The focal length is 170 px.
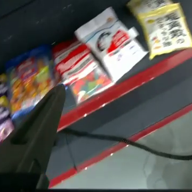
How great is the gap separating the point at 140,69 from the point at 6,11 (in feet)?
1.42

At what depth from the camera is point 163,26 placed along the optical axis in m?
0.54

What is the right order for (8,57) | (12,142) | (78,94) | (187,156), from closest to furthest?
(12,142), (78,94), (8,57), (187,156)

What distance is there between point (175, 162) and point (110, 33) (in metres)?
0.68

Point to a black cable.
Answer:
(132, 144)

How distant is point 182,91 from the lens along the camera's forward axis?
0.85 meters

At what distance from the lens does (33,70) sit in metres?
0.62

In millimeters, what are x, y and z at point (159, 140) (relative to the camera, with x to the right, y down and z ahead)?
(327, 231, 875)

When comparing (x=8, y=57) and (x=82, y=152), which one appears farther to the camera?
(x=82, y=152)

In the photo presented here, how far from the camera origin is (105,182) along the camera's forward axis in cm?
87.9

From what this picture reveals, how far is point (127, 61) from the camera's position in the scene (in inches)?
20.96

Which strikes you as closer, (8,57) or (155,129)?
(8,57)

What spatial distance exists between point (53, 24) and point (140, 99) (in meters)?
0.53

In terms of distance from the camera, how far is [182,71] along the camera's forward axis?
88.3 cm

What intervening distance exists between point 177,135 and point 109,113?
14.48 inches

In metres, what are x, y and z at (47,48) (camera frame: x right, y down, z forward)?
(-0.173, -0.172, 0.672)

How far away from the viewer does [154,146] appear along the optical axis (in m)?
0.87

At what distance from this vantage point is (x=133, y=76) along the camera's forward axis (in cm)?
52.7
